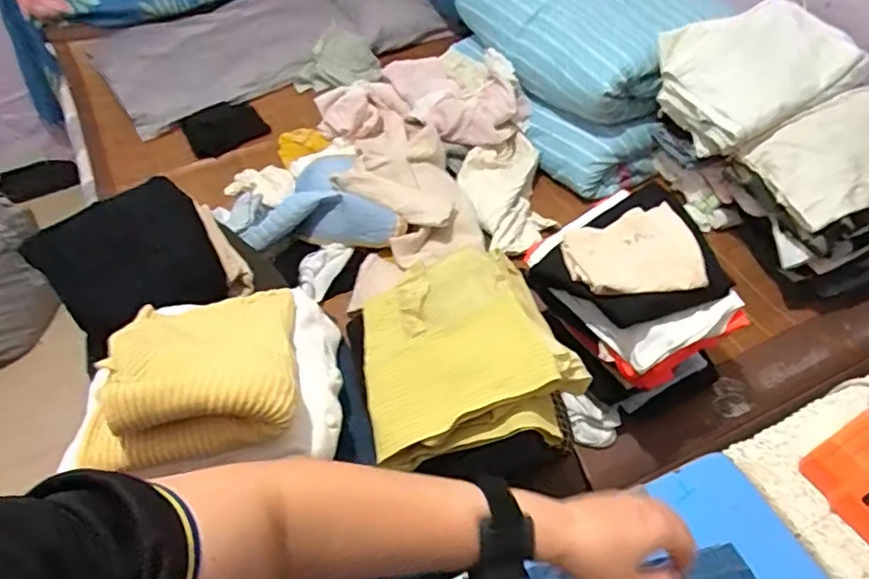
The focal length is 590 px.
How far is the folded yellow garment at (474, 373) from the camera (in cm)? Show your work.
Opposite edges: (360, 367), (586, 369)
Physical size ≈ 25.9 cm
Size in pixels = √((586 - 360)² + (369 - 367)²) = 226 px
Distance = focal length · physical size / size in pixels = 590 · 25.9 / 226 = 67.6 cm
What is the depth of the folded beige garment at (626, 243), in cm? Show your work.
Opposite edges: (565, 265), (697, 241)
Physical size ≈ 20.0 cm
Size in pixels = √((697 - 565)² + (265 - 241)²) = 134 px
Distance = focal length · physical size / size in pixels = 590 · 20.0 / 134 = 88.1 cm
